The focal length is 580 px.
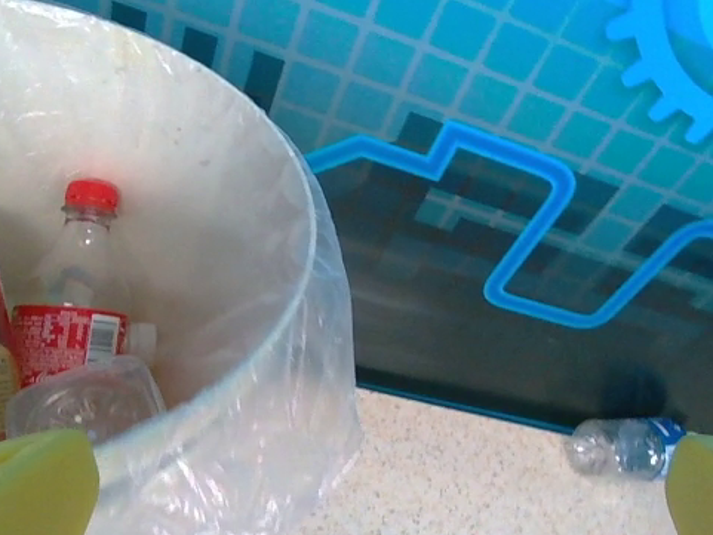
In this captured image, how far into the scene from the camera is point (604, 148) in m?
0.404

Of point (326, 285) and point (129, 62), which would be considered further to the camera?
point (129, 62)

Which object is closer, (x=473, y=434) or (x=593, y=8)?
(x=593, y=8)

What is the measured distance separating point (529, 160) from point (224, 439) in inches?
12.10

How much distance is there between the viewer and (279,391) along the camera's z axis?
0.691 feet

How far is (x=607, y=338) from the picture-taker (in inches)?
21.68

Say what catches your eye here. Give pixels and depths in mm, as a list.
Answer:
- bin (217, 180): 337 mm
- crushed bottle (83, 408): 236 mm
- red-capped bottle (83, 294): 346 mm

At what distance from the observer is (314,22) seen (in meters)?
0.347

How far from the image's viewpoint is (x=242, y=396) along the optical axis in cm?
19.8

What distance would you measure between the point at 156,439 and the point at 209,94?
20.8 centimetres

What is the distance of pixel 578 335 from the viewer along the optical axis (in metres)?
0.548

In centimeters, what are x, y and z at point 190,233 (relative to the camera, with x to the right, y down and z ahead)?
(-10.3, -2.1, 36.2)

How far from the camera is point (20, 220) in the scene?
369mm

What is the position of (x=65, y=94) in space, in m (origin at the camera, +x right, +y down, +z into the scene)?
(-0.167, -0.100, 0.330)

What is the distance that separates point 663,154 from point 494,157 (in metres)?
0.122

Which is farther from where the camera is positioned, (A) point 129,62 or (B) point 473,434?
(B) point 473,434

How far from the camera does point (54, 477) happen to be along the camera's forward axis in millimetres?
85

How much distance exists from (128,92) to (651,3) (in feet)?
1.027
